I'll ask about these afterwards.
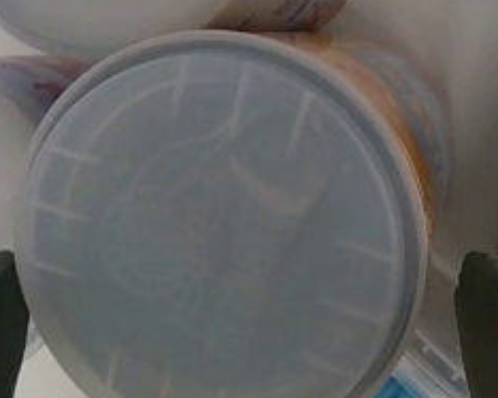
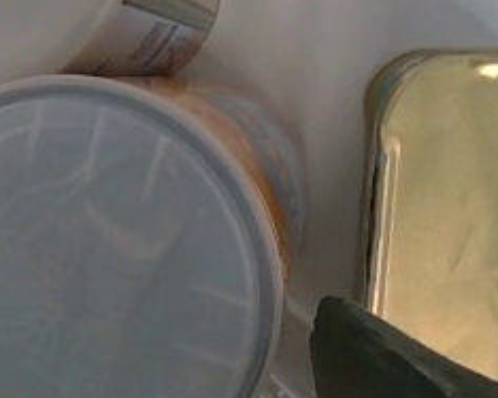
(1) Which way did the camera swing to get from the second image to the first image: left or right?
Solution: left
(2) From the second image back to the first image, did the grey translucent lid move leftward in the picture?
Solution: no
